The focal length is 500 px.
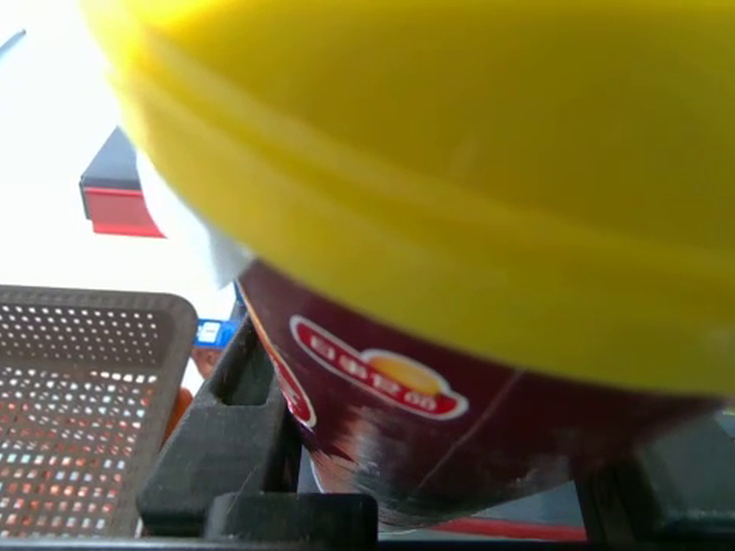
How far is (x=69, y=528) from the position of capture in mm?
380

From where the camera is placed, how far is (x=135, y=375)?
0.436 m

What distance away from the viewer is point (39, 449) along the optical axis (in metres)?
0.408

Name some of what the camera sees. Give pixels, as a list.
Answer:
- chip can [386, 406]

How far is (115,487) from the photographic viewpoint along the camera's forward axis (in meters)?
0.392

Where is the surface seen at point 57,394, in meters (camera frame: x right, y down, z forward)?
(-0.265, 0.102, 0.432)

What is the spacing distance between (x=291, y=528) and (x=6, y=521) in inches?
17.30

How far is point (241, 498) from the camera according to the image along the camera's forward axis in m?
0.064

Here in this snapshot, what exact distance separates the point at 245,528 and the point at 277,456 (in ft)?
0.046

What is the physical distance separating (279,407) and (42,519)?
41.3 centimetres

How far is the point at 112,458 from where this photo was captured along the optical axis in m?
0.403

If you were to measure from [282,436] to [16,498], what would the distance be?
429 millimetres

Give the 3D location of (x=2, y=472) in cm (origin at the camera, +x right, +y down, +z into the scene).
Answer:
(-28.9, 15.6, 40.0)

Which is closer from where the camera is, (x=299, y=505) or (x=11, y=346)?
(x=299, y=505)

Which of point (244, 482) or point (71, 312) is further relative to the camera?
point (71, 312)

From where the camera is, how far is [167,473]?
0.070 meters

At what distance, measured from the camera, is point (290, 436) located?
8.1 centimetres
